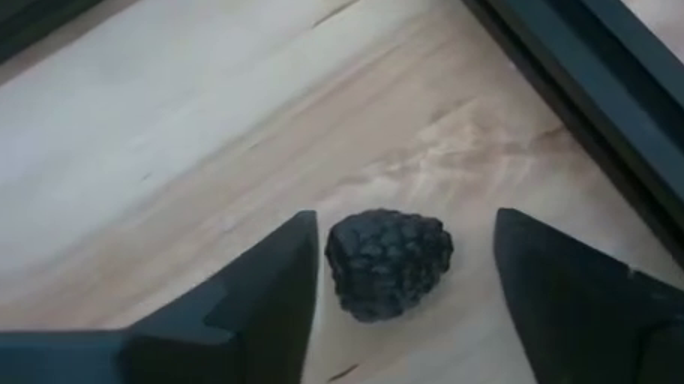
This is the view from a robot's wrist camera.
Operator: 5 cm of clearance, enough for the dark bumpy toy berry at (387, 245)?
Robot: Yep.
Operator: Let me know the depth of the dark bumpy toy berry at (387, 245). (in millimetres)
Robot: The depth is 101 mm.
